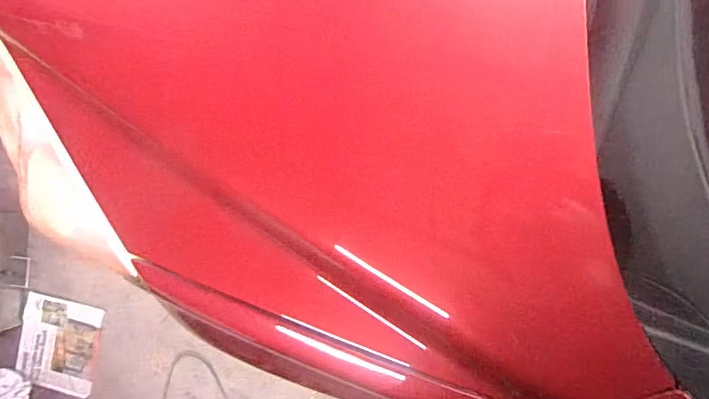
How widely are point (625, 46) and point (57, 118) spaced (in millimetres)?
549

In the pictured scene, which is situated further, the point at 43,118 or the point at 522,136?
the point at 522,136

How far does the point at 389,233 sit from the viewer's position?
0.72m

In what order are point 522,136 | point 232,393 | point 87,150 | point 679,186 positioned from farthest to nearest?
point 232,393 > point 522,136 > point 87,150 > point 679,186

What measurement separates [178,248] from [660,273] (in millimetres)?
451

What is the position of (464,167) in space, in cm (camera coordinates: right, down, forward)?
(17.5, -5.0, 75.7)

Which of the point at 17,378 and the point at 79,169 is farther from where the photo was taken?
the point at 17,378

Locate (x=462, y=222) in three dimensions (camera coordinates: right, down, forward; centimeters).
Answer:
(17.0, 3.7, 74.8)

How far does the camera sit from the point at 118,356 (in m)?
1.48

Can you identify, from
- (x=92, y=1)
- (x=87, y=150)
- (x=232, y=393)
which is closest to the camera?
(x=87, y=150)

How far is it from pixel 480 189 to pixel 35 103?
2.001 ft

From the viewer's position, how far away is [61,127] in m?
0.52

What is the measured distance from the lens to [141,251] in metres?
0.51

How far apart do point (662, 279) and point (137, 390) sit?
1.51 metres

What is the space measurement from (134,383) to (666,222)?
4.979 ft

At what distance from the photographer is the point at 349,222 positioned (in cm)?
69.8

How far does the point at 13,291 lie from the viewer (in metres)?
1.49

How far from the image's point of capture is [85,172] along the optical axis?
51.1cm

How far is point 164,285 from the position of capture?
20.39 inches

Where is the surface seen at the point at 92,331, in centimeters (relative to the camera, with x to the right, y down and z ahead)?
(-82.8, 41.7, 150.2)

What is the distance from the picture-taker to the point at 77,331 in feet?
4.93

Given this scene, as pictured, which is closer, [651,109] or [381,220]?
[651,109]

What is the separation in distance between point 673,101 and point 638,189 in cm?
6.4
